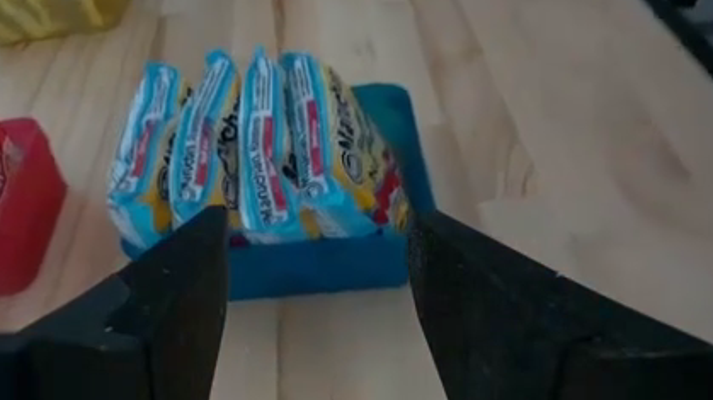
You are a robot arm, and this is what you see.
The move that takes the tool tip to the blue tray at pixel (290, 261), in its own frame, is 0.3 centimeters left, 11.9 centimeters down and 17.9 centimeters forward.
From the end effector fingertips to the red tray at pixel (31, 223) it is 36.1 centimeters.
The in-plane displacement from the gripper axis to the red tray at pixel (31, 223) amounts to 19.5 centimeters left and 14.4 centimeters down.
